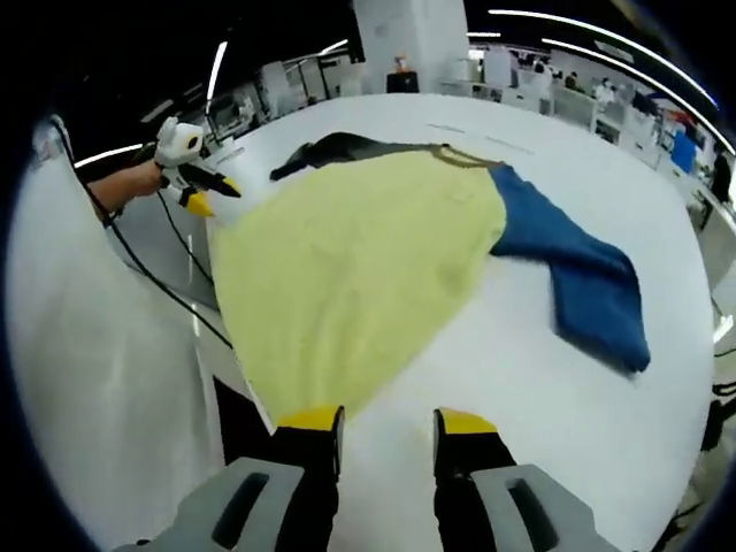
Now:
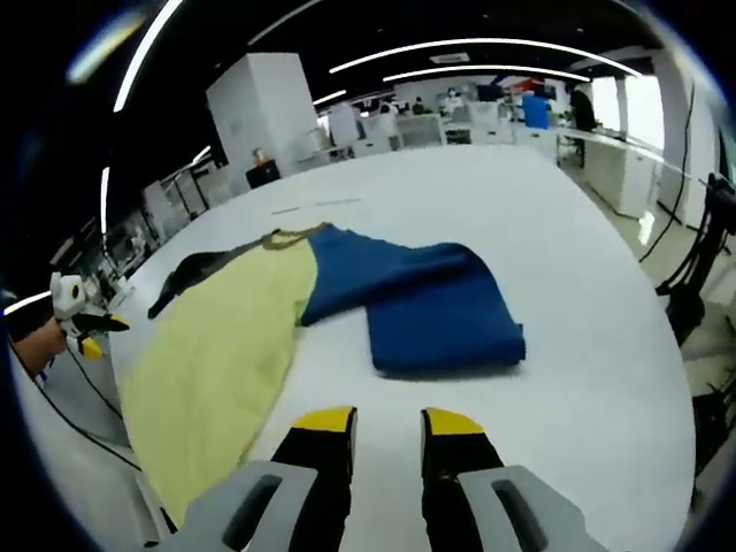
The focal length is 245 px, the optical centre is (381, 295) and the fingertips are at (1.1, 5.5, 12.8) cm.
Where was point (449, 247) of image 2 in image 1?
[618, 253]
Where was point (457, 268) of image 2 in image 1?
[620, 274]
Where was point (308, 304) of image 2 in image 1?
[501, 237]
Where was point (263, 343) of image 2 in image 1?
[447, 252]
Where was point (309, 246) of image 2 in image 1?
[491, 178]
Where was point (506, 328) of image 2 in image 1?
[641, 342]
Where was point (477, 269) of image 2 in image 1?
[632, 284]
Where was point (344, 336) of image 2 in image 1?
[527, 283]
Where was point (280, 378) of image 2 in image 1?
[466, 294]
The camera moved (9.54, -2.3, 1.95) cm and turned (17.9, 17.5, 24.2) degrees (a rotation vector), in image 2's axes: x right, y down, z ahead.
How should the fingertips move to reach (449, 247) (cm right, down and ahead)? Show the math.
In image 1: (618, 253)
Lens distortion: too large to triangulate
Estimated depth ≈ 22.8 cm
Right of the camera ≈ 6.6 cm
Down from the camera ≈ -4.6 cm
From the fingertips = (right, down, depth) - fingertips = (6.6, -4.6, 22.8) - (1.1, 5.5, 12.8) = (5.5, -10.1, 10.0) cm
Would the fingertips close on that exact spot? no
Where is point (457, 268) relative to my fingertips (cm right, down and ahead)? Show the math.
In image 1: (620, 274)
Lens distortion: too large to triangulate
Estimated depth ≈ 20.9 cm
Right of the camera ≈ 6.8 cm
Down from the camera ≈ -2.4 cm
From the fingertips = (right, down, depth) - fingertips = (6.8, -2.4, 20.9) - (1.1, 5.5, 12.8) = (5.7, -7.9, 8.1) cm
Would the fingertips close on that exact spot? no
